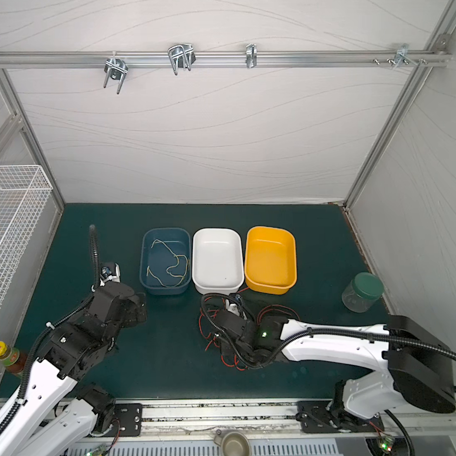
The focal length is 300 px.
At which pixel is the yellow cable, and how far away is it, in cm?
(176, 256), 106.7 cm
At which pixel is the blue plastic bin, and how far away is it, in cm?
(165, 258), 106.6 cm
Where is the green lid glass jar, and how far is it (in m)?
(357, 296), 0.881 m
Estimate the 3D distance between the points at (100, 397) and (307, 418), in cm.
50.3
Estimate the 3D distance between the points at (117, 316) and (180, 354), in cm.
38.0
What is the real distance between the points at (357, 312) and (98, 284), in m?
0.80
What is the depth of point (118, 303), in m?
0.54
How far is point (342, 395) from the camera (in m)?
0.66
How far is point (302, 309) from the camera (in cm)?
94.5
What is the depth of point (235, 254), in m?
1.07
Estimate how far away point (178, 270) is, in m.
1.03
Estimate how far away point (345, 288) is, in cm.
95.1
